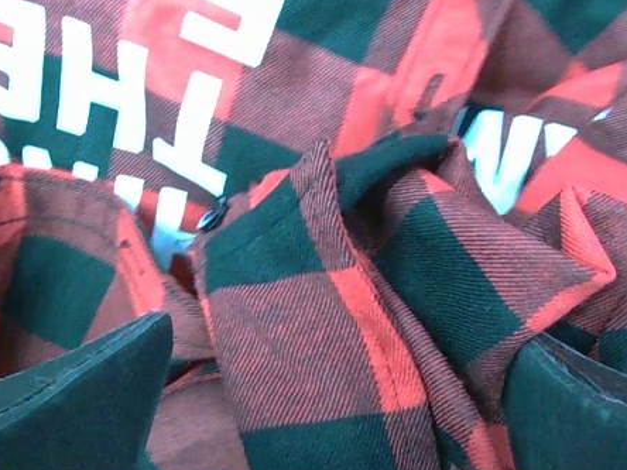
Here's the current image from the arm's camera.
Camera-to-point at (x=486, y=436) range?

0.109 m

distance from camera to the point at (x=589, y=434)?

0.087 m

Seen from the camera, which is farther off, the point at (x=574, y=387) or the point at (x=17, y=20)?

the point at (x=17, y=20)

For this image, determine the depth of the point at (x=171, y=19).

0.171 m

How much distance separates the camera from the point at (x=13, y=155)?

0.199 m

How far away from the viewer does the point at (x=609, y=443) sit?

0.080 m

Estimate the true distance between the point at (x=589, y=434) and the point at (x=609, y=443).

0.007 m

